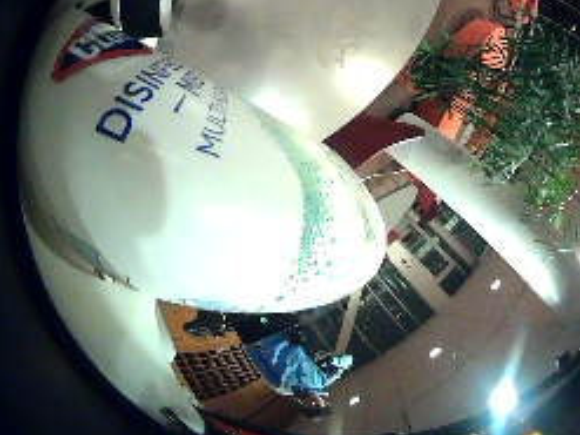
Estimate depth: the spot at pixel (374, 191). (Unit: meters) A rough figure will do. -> Close to 2.33 meters.
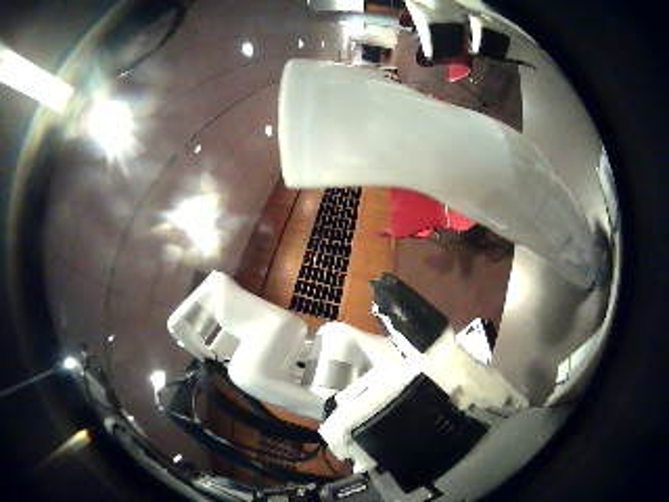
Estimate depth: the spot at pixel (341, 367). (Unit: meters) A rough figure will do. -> Close to 0.20 meters.
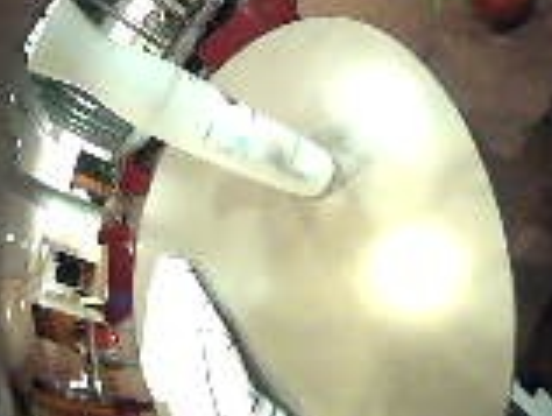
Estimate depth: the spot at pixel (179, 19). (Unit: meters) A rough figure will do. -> Close to 4.49 meters.
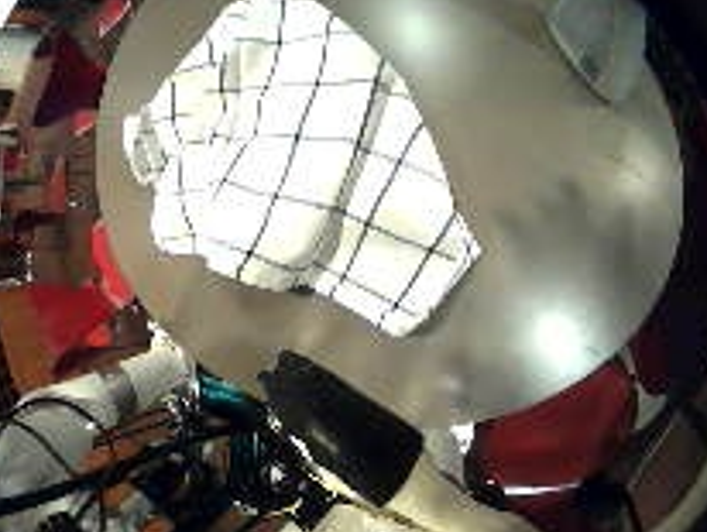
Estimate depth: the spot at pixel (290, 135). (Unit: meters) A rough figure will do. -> Close to 0.22 meters.
